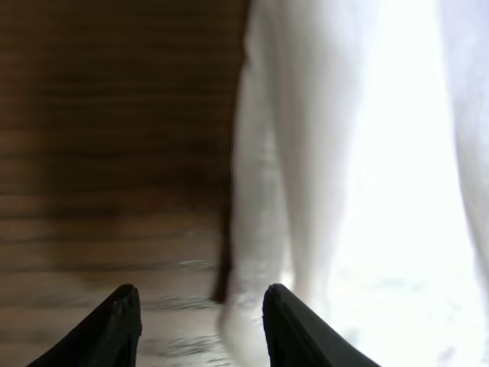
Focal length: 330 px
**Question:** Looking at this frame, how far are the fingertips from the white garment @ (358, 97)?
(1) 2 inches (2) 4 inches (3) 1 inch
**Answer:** (2)

